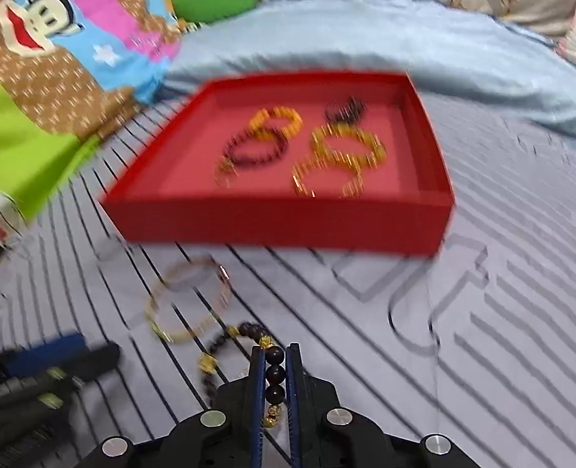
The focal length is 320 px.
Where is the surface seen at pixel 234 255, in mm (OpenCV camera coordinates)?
(-37, 14, 221)

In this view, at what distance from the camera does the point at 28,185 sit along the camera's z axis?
0.34m

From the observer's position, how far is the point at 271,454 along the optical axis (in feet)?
0.42

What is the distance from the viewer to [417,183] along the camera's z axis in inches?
9.76

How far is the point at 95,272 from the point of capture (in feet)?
0.76

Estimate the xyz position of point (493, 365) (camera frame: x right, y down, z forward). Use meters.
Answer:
(0.118, 0.069, 0.140)

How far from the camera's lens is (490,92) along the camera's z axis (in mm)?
399

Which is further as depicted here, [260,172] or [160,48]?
[160,48]

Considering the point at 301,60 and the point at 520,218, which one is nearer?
the point at 520,218

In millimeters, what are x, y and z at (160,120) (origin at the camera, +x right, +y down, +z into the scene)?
(-187, -175, 429)

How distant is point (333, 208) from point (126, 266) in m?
0.17

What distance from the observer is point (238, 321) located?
185mm

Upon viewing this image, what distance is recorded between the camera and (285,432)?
13.7cm

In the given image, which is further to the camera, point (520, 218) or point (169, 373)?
point (520, 218)

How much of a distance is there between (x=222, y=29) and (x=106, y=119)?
49.2 cm

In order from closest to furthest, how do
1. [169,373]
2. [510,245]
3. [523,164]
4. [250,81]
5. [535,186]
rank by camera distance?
[169,373] → [510,245] → [535,186] → [523,164] → [250,81]

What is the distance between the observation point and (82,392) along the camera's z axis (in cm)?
15.9

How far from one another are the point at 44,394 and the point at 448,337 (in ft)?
0.67

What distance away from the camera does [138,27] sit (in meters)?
0.59

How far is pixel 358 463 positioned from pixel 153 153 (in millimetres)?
293

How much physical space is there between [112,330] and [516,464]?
0.27m

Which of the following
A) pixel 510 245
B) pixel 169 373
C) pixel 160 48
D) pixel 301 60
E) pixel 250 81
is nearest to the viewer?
pixel 169 373

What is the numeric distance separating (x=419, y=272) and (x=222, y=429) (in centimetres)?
16.3
